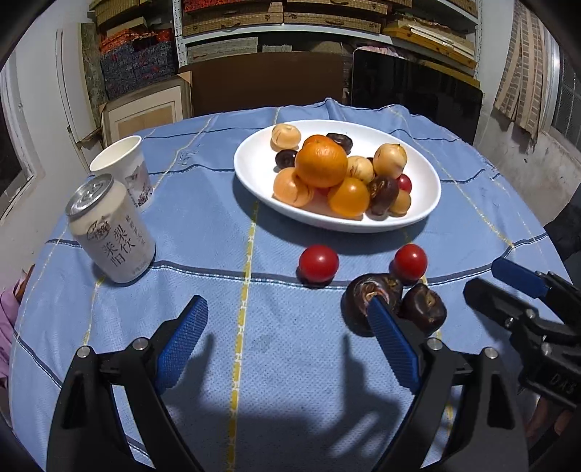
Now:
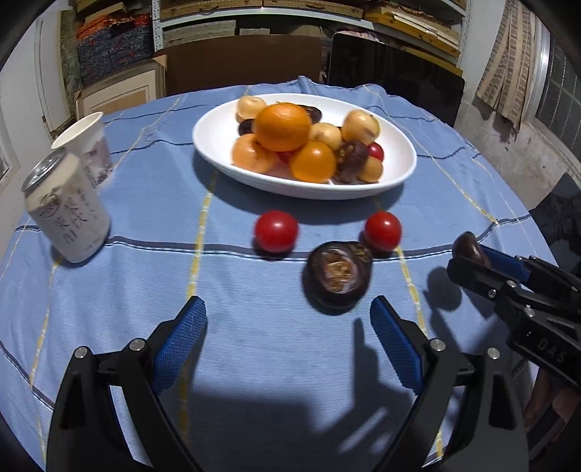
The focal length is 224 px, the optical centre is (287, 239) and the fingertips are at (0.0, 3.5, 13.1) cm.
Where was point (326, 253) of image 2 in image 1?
[364, 284]
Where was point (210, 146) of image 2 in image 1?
[250, 176]
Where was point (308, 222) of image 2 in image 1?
[344, 253]
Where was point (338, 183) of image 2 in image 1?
[371, 216]
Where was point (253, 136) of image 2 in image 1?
[293, 170]
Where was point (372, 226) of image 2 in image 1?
[402, 258]
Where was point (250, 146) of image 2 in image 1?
[291, 180]
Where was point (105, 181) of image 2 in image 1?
[145, 204]
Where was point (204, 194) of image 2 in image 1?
[248, 224]
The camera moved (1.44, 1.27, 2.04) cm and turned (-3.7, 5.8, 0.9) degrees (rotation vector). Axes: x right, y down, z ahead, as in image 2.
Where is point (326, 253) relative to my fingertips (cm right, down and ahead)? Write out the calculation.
Same point in image 1: (364, 284)
Lens distortion: too large to triangulate
Estimated depth: about 13.4 cm
Right of the camera = (x - centre x) * depth / focal length = (326 - 287) * 13.4 / 224 = 2.3 cm
Down from the camera = (y - centre y) * depth / focal length = (253 - 239) * 13.4 / 224 = 0.8 cm
From the fingertips = (right, down, depth) - fingertips = (2.3, 0.8, 13.4) - (0.0, 3.5, 13.1) = (2.3, -2.7, 0.3) cm
Would the fingertips close on that exact spot? no
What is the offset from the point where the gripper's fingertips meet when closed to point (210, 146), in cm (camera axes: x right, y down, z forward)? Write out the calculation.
Same point in image 1: (250, 176)
Lens distortion: too large to triangulate
Estimated depth: about 20.9 cm
Right of the camera: about -7.9 cm
Down from the camera: about -9.6 cm
From the fingertips = (right, down, depth) - fingertips = (-7.9, -9.6, 20.9) - (0.0, 3.5, 13.1) = (-7.9, -13.1, 7.8) cm
Would the fingertips close on that exact spot? no
